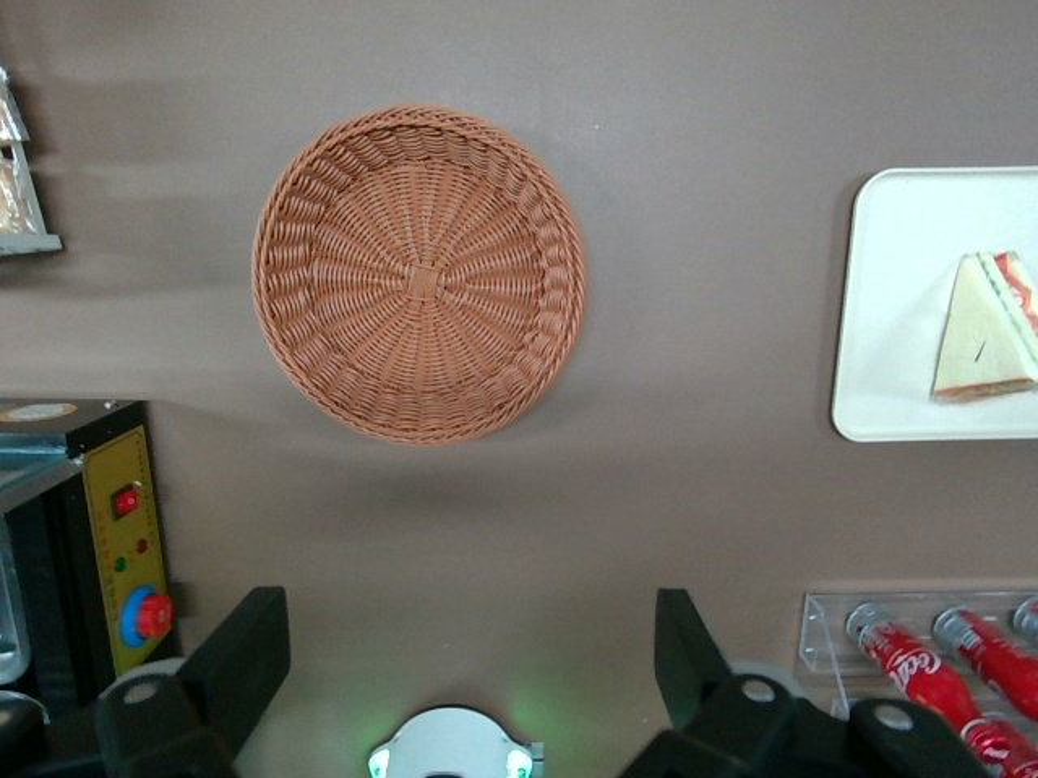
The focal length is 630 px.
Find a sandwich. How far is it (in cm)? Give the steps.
Location: (990, 347)
Opposite edges: (985, 253), (985, 397)
Size in pixels = 397 - 253 = 144 px
Real size ~ 13.8 cm
Distance = focal length * real size / size in pixels = 630 * 13.8 / 144 = 60.4 cm
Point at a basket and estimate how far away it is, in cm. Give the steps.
Location: (419, 250)
Opposite edges: (419, 106), (419, 443)
Size in pixels = 443 - 106 = 337 px
Real size ~ 29.0 cm
Distance = focal length * real size / size in pixels = 630 * 29.0 / 337 = 54.2 cm
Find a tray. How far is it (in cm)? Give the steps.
Location: (920, 218)
Opposite edges: (935, 169), (935, 440)
Size in pixels = 440 - 169 = 271 px
Real size ~ 26.8 cm
Distance = focal length * real size / size in pixels = 630 * 26.8 / 271 = 62.3 cm
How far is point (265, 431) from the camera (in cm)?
63.5
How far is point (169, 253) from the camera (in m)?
0.590
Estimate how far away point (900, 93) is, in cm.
56.8
